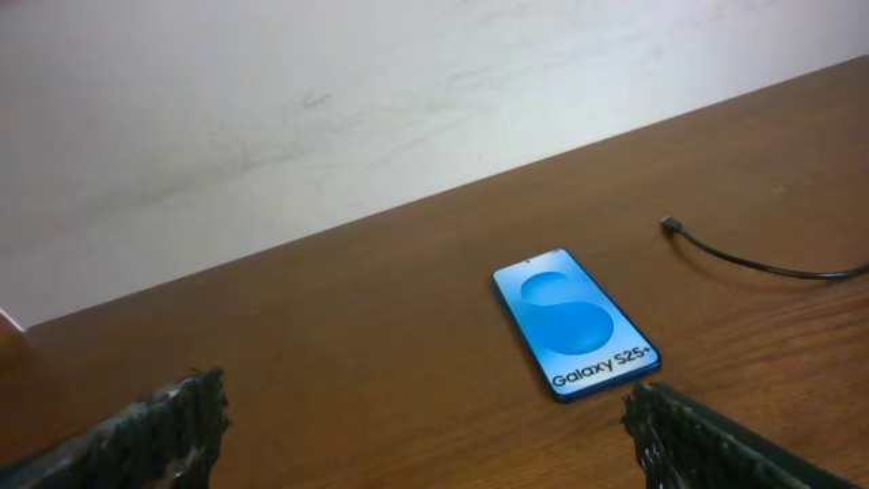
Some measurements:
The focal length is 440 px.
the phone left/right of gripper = right
